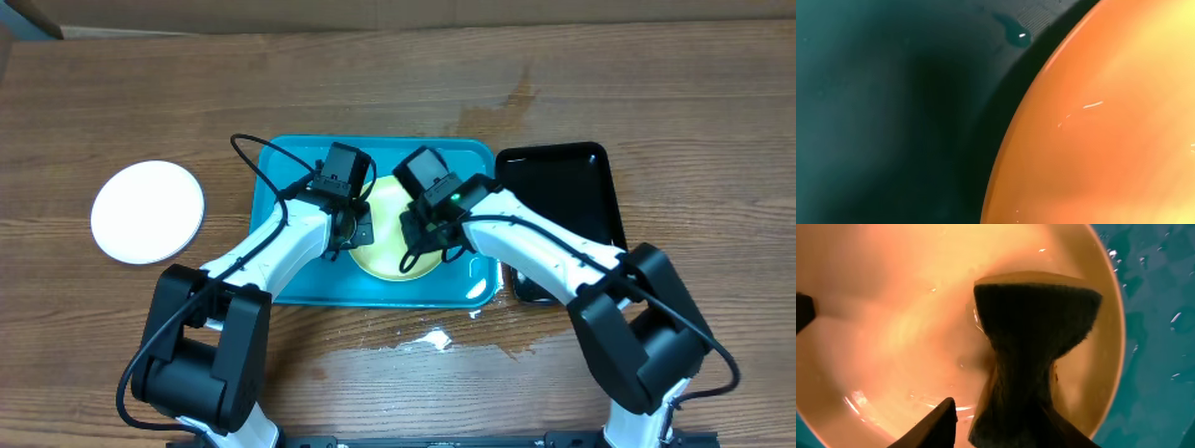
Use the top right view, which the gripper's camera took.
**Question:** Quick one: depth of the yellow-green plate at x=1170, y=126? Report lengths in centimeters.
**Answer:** 10.1 cm

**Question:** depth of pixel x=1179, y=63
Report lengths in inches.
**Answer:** 3.9 in

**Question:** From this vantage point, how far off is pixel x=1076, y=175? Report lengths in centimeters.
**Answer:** 10.0 cm

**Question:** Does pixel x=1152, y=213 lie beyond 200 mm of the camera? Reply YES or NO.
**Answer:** NO

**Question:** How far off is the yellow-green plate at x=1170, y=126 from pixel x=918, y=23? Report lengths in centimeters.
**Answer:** 7.9 cm

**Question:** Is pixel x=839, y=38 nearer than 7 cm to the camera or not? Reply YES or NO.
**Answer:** NO

